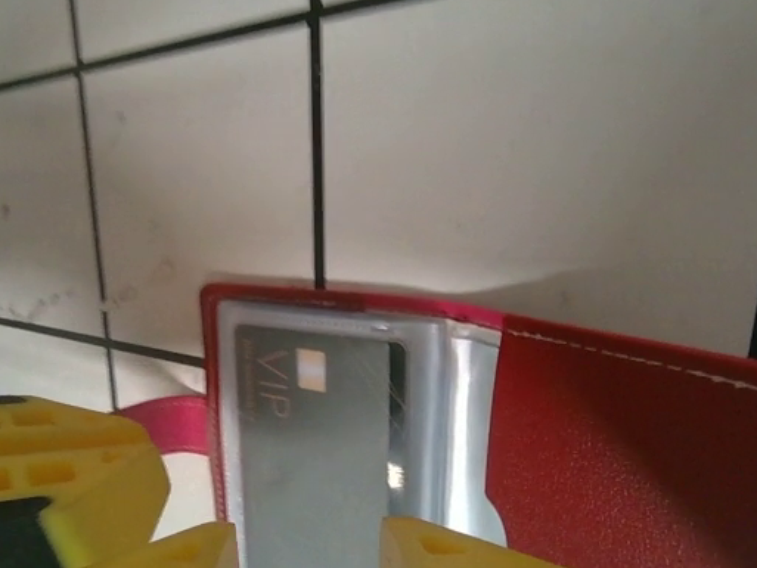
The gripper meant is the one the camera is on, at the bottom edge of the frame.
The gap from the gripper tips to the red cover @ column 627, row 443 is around 69 millimeters.
